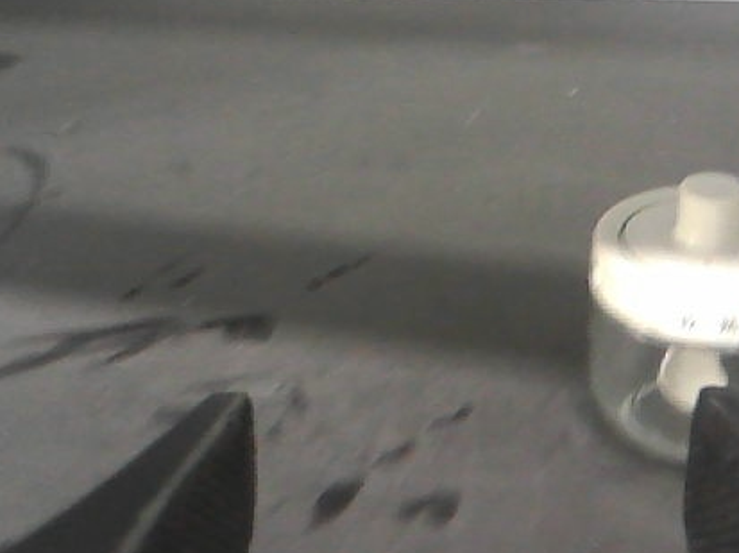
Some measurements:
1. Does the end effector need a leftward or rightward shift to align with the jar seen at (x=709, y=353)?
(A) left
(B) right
(B)
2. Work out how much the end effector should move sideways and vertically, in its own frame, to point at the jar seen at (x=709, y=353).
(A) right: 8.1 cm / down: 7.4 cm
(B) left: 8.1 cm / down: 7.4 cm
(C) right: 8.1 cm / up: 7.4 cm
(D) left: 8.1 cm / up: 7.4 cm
(A)
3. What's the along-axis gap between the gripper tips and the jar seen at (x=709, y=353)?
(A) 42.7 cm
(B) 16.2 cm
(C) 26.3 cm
(B)
